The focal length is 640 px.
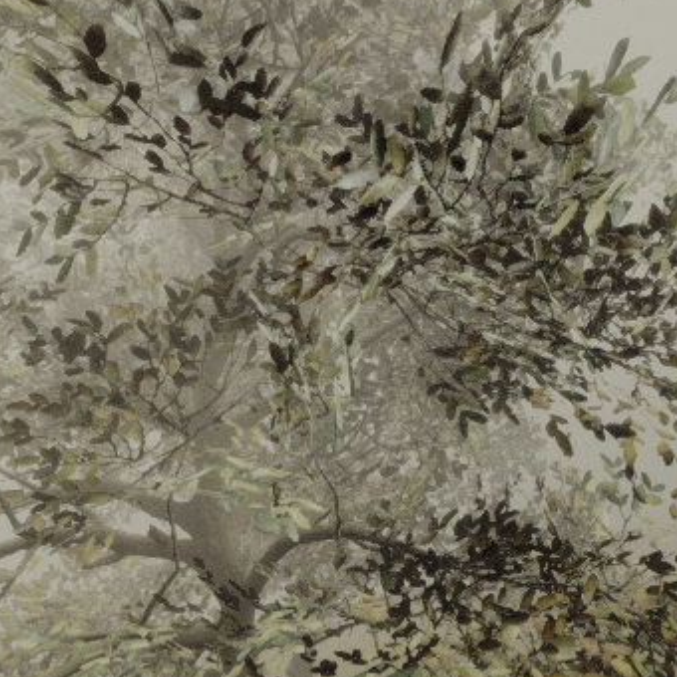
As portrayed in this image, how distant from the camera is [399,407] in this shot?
8559 mm

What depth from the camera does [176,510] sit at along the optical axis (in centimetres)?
777

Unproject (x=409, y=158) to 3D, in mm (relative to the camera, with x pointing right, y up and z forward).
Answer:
(264, 673, 2260)

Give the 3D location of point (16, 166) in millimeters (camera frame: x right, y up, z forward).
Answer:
(-2552, 1421, 5215)

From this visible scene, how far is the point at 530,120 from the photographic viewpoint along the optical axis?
330cm

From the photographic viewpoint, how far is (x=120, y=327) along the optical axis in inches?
182

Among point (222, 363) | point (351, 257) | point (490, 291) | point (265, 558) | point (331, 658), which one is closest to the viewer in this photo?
point (351, 257)

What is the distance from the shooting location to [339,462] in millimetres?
8644

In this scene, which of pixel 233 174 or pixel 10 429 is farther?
pixel 10 429

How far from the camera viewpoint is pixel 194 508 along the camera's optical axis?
308 inches

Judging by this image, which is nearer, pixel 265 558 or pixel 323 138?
pixel 323 138

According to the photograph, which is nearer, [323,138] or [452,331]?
[452,331]

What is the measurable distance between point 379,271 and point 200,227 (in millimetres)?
7065

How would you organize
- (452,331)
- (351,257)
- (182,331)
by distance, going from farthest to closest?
(182,331), (452,331), (351,257)

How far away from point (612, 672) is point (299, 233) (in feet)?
14.8

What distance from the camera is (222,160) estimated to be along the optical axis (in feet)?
12.3

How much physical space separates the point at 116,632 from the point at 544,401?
12.7 ft

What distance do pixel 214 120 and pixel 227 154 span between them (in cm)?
500

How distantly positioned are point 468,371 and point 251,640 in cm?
263

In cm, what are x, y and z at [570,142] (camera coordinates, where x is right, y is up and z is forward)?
(76, 65, 196)

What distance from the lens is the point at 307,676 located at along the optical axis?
40.9ft

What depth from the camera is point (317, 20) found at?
5.13 m

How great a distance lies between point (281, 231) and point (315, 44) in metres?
4.50
